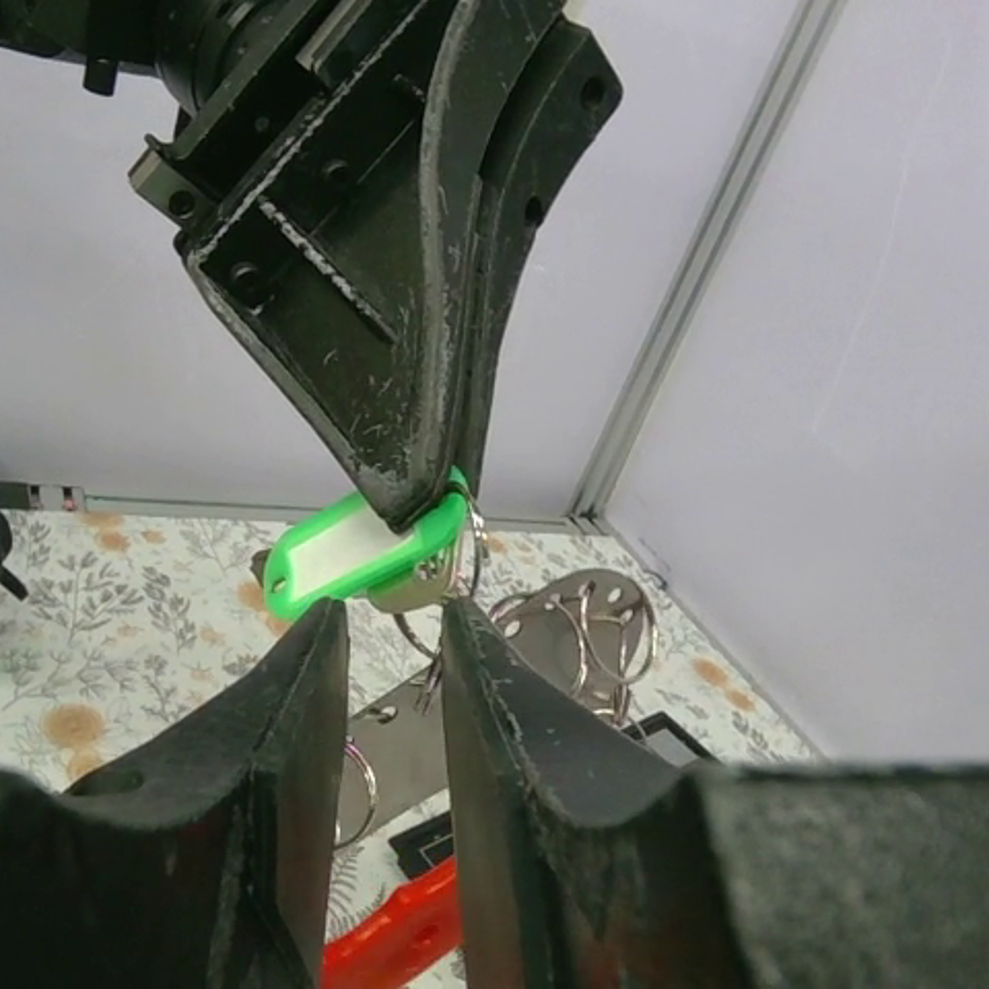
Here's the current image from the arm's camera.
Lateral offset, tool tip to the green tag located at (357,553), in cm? 0.7cm left
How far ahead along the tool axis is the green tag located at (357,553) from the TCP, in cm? 2.0cm
